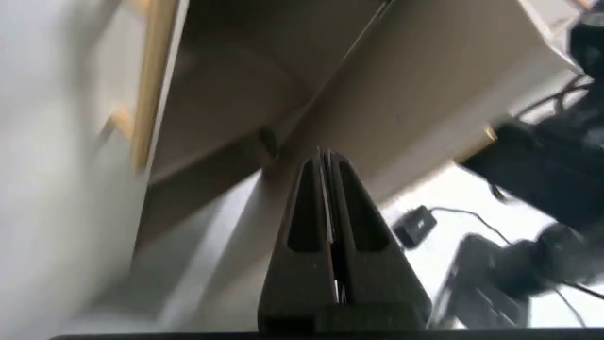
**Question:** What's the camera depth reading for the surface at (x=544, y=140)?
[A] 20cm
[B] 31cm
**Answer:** A

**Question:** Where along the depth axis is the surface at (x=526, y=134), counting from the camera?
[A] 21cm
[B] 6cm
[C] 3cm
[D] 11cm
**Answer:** A

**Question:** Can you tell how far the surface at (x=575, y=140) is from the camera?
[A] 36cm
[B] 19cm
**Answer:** B

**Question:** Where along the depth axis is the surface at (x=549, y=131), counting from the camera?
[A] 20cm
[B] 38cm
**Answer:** A

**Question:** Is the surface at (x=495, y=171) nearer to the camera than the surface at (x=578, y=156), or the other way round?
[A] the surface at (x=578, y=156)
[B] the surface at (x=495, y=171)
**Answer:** A

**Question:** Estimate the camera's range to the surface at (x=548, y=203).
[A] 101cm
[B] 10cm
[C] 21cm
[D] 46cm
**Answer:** C

